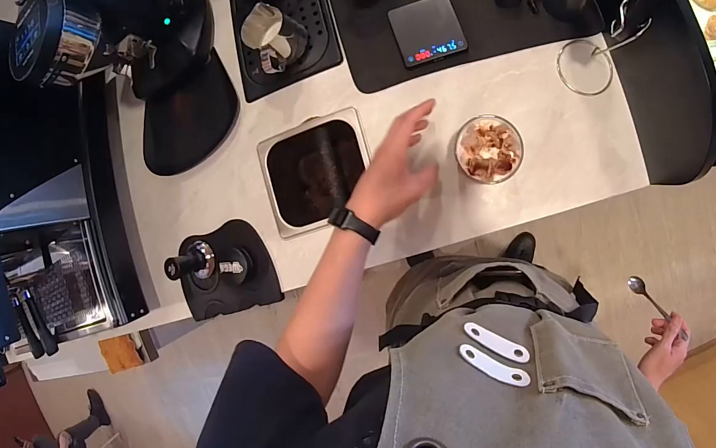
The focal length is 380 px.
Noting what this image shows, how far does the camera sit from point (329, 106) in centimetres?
56.2

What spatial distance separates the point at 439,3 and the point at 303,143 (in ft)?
1.07

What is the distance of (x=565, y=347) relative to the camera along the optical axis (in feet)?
0.96

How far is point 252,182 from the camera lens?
0.60 metres

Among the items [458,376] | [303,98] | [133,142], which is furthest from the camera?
[133,142]

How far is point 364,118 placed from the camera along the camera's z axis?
0.55m

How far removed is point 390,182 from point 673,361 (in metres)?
0.53

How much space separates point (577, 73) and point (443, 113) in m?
0.22

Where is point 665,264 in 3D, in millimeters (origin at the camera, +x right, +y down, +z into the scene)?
(1283, 165, 1221)

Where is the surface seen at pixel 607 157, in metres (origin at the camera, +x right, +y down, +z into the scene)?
(0.359, -0.102, 0.467)

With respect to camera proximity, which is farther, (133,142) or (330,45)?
(133,142)

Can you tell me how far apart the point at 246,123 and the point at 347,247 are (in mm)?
296

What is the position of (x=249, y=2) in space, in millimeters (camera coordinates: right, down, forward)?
(-206, -380, 569)

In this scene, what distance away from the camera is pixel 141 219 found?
26.42 inches

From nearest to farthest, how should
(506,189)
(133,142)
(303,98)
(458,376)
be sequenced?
(458,376) < (506,189) < (303,98) < (133,142)

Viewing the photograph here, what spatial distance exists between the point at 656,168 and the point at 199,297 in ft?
2.56

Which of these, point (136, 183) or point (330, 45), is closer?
point (330, 45)

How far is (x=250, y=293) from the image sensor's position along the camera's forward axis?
0.62 metres

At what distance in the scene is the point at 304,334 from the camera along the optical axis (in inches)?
16.40

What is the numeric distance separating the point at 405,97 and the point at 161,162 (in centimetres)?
45.8

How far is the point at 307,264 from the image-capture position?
0.59 metres

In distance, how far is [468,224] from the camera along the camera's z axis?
0.53 metres

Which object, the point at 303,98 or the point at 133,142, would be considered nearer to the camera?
the point at 303,98
